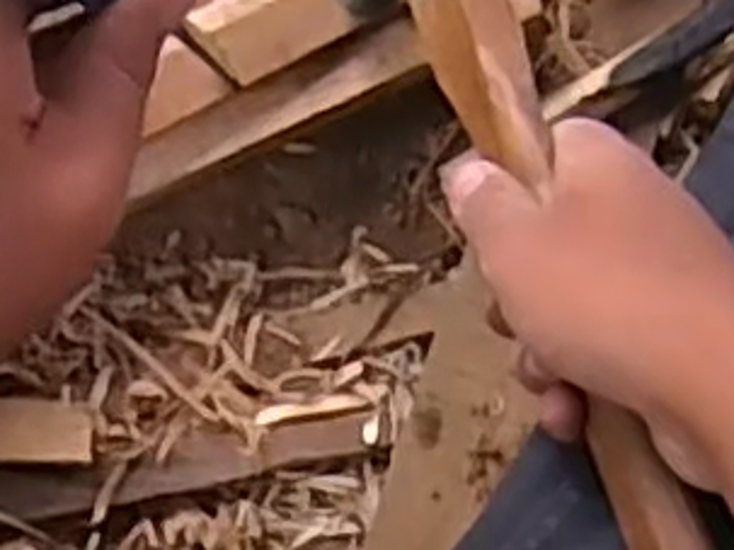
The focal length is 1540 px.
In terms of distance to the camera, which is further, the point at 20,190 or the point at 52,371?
the point at 52,371

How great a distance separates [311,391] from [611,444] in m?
0.200

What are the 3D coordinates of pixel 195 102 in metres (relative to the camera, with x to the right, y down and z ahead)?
(-0.062, -0.062, 0.568)

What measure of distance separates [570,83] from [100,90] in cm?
28.4

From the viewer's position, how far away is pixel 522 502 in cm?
45.7

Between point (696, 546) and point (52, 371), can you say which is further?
point (52, 371)

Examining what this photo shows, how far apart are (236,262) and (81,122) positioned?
244 millimetres

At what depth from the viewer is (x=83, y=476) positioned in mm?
582

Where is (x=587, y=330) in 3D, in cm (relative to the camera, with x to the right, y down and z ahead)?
(5.7, 1.4, 39.2)

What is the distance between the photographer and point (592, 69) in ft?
2.024

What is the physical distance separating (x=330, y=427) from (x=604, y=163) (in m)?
0.206

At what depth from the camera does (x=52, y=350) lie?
59.6 centimetres

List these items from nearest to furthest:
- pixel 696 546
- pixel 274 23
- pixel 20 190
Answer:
pixel 20 190, pixel 696 546, pixel 274 23

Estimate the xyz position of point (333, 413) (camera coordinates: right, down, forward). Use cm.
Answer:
(-1.3, 5.5, 60.8)

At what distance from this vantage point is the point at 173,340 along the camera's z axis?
60.3 cm

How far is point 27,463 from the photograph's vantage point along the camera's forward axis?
1.899 ft

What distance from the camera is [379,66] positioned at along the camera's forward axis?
585 millimetres

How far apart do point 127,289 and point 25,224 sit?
0.244 meters

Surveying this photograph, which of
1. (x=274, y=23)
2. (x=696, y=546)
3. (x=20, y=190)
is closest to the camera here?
(x=20, y=190)

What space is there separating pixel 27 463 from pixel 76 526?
0.098 feet

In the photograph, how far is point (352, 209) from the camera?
618mm

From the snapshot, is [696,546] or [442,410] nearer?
[696,546]

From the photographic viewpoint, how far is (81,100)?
37.2 centimetres
